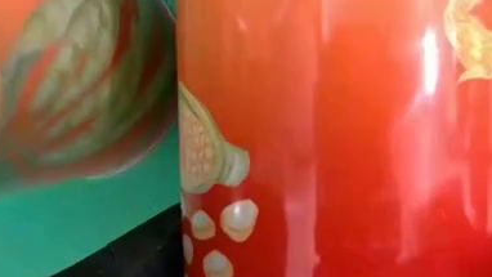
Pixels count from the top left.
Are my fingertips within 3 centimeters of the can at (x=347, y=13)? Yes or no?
No
